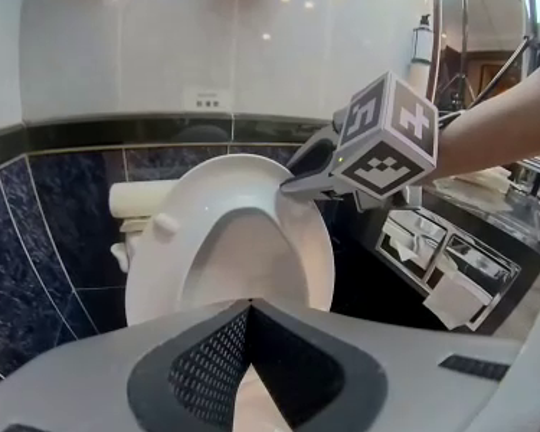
**Question:** ok so the spot at (x=370, y=77) and the seat located at (x=298, y=246), which one is further away from the camera in this shot
**Answer:** the spot at (x=370, y=77)

**Question:** Along the viewing direction, how far away is the spot at (x=334, y=58)?
**Answer:** 45.7 centimetres

**Question:** The spot at (x=347, y=166) or the spot at (x=356, y=79): which one is farther away from the camera?
**Answer:** the spot at (x=356, y=79)

**Question:** What's the distance to the spot at (x=146, y=105) from the camera position?
**Answer:** 35.7 centimetres

**Question:** Distance, the seat located at (x=298, y=246) to the spot at (x=370, y=77)?
**Answer:** 53.3 centimetres

**Question:** How far is the spot at (x=104, y=138) from me, looking through this camera?
**Answer:** 35.2 centimetres

